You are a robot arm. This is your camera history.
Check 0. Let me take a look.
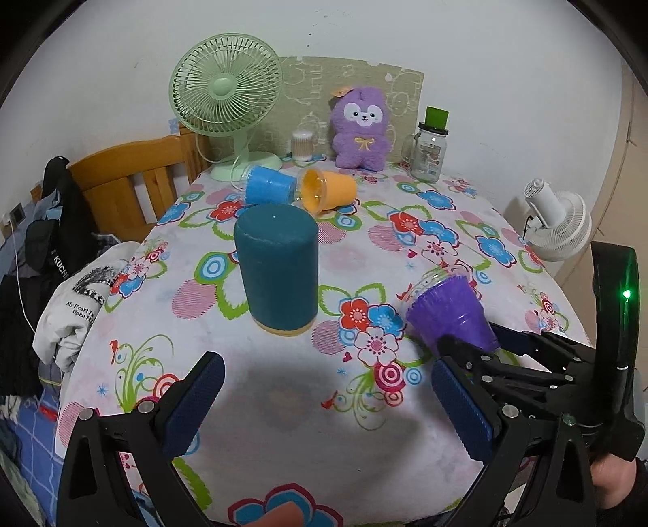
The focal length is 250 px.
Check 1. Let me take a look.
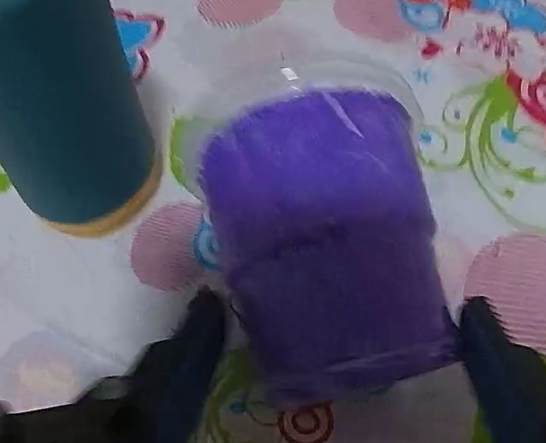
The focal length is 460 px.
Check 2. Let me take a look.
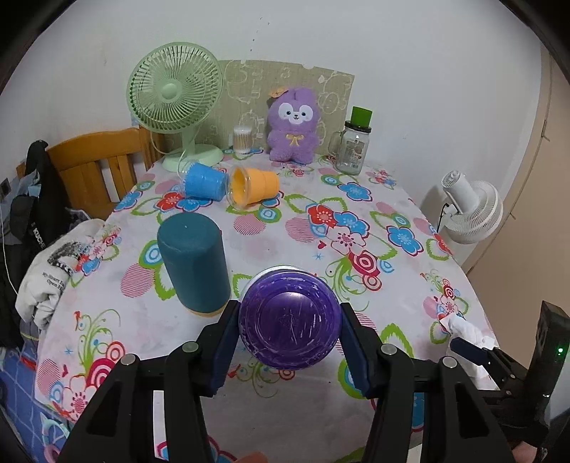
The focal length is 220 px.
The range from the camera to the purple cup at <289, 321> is 0.10 metres.
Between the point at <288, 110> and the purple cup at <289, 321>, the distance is 0.55 metres.
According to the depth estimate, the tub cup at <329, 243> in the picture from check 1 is 0.10 metres from the camera.
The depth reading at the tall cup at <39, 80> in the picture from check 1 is 0.11 metres.
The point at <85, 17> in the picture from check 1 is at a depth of 0.11 metres.
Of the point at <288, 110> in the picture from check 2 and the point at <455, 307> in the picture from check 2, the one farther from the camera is the point at <288, 110> in the picture from check 2.
